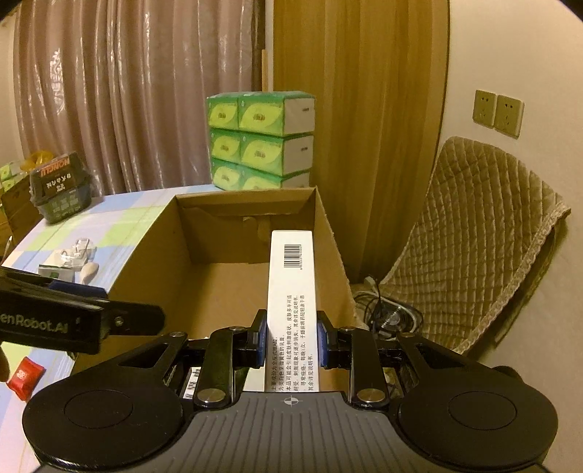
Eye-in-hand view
depth at point (164, 68):
113.3 cm
true distance point (213, 40) to point (448, 103):
118.2 cm
point-to-point distance point (122, 89)–point (164, 68):
26.0 cm
point (448, 103) z-depth:
61.7 cm
distance from camera to point (216, 47):
110.4 cm
camera range to point (128, 283):
24.3 cm
camera depth of point (213, 40):
107.5 cm
spatial distance point (286, 265) to point (216, 47):
148.6 cm
